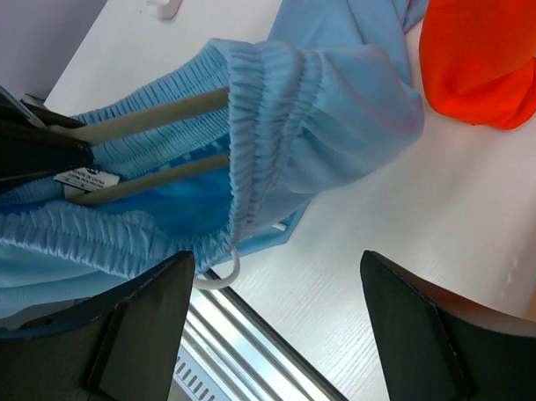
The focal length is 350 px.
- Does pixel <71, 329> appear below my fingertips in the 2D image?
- yes
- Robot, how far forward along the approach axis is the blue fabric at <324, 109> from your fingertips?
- roughly 6.4 centimeters
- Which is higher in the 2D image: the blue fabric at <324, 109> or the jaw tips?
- the blue fabric at <324, 109>
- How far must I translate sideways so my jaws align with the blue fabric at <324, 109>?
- 2.3 centimeters to the right
